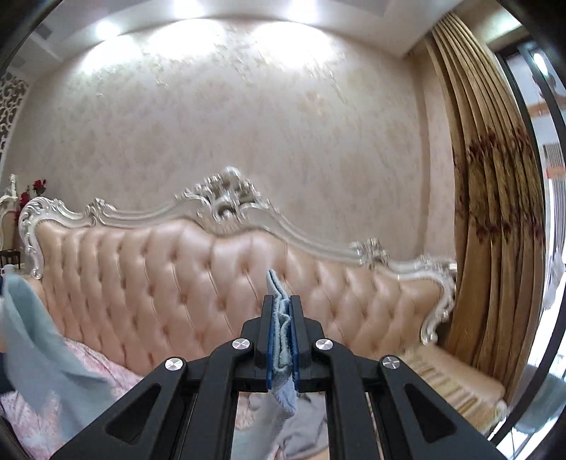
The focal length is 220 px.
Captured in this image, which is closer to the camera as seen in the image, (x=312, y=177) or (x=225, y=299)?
(x=225, y=299)

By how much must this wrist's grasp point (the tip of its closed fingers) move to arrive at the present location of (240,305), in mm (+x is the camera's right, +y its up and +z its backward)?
(-139, -176, -584)

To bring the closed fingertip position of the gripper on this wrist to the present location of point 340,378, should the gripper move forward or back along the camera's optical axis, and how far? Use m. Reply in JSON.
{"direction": "back", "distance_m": 0.071}

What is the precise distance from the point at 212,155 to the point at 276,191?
0.345m

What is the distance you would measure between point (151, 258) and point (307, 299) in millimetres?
595

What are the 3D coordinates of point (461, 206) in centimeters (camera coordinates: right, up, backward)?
(85.2, 16.9, -76.0)

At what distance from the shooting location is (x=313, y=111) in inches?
37.65

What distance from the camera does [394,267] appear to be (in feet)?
3.096

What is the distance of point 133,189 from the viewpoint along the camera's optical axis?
86.9 centimetres

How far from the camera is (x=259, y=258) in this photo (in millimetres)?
784

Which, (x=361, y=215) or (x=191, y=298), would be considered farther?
(x=361, y=215)

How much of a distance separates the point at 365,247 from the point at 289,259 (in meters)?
0.399

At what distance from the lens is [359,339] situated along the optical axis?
2.398 ft

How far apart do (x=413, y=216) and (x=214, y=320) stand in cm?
108.0

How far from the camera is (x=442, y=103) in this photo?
2.873 feet

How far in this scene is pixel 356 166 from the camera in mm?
989

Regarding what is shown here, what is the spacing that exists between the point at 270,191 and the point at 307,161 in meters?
0.230

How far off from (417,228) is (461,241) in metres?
0.300

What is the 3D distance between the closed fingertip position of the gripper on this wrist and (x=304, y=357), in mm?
57

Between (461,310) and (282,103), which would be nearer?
(461,310)

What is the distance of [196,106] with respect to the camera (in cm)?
88.8

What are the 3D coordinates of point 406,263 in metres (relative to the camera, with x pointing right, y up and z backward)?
(0.622, -0.105, -0.945)

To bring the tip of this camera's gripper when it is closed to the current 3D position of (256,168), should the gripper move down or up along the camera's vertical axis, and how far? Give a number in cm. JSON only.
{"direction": "up", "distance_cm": 36.8}

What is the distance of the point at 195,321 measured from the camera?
0.682 meters

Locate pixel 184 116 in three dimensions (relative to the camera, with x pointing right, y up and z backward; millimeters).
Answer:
(-484, 634, -883)
